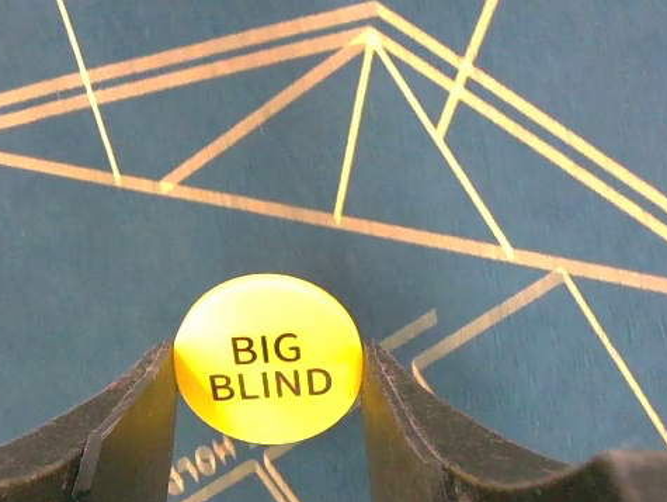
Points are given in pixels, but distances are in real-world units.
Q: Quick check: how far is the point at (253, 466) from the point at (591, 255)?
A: 138 millimetres.
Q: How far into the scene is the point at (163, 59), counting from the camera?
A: 180 millimetres.
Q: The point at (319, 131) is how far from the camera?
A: 183 millimetres.
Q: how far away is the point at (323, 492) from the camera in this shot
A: 196 millimetres.
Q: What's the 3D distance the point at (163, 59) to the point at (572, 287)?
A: 155 millimetres.
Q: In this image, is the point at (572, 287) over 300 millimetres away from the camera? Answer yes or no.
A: No.
